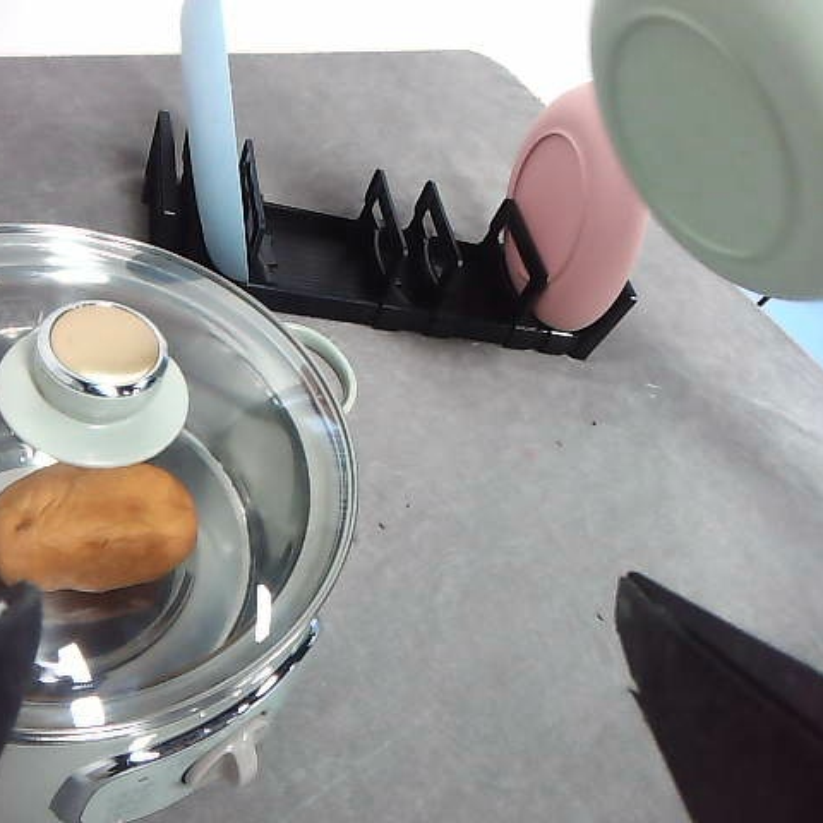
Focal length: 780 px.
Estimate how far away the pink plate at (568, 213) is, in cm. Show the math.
Real size ≈ 18.2 cm
Edges: (557, 99), (599, 316)
Size in the image = √((599 − 557)² + (316 − 99)²) = 221 px
Depth = focal length × real size / size in the image = 780 × 18.2 / 221 = 64.2 cm
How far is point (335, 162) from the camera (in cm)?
78.6
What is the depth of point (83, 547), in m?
0.346
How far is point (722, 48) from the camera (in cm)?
30.4
